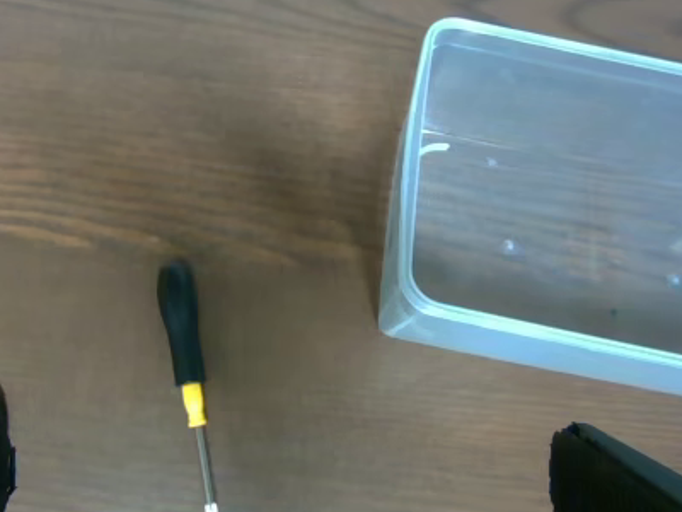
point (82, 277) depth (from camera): 13.3in
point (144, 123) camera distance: 15.2in
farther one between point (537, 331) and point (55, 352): point (55, 352)
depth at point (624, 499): 3.1in
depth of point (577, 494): 3.6in
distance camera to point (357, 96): 16.8in
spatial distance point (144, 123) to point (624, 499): 14.9in
